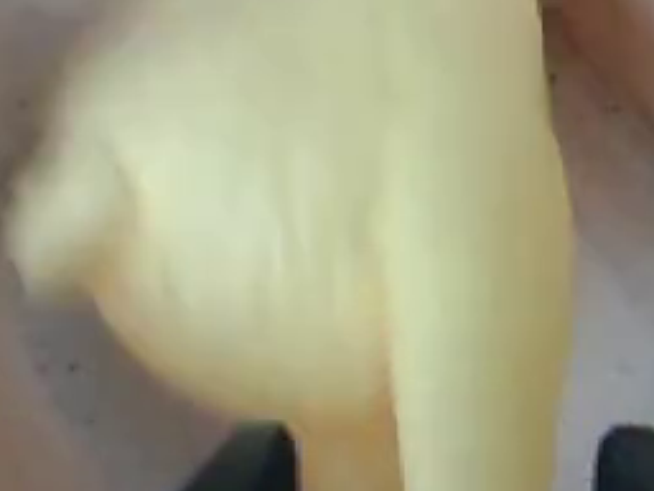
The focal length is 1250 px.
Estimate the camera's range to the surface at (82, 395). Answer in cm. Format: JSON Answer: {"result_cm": 27.5}
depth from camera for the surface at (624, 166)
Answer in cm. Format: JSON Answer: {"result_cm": 26.1}
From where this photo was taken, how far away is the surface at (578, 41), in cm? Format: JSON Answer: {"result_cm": 26.6}
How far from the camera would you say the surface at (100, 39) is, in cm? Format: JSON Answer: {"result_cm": 28.0}
